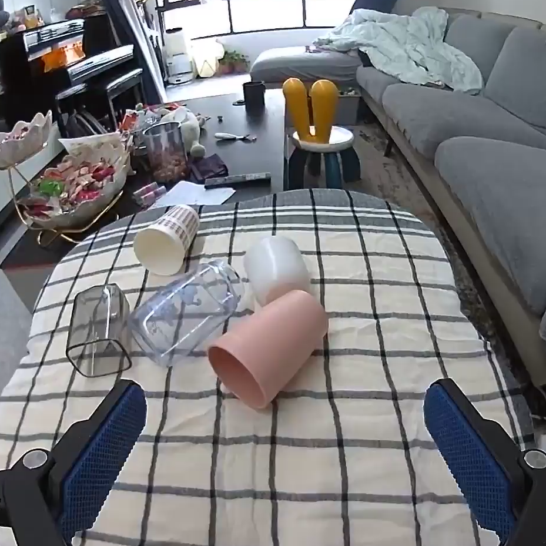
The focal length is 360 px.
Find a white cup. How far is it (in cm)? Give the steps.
Position in the image: (273, 261)
Endpoints: (249, 280), (303, 258)
Size in the image = √((303 − 249)² + (280 − 258)²) = 58 px
Real size ≈ 6.3 cm
Depth = focal length × real size / size in the image = 360 × 6.3 / 58 = 39.1 cm
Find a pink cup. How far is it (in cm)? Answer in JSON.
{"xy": [257, 357], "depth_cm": 29.1}
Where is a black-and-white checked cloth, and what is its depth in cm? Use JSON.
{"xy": [315, 516], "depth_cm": 24.7}
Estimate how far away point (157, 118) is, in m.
1.094
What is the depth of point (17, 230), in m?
1.614
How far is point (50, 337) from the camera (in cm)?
39.8
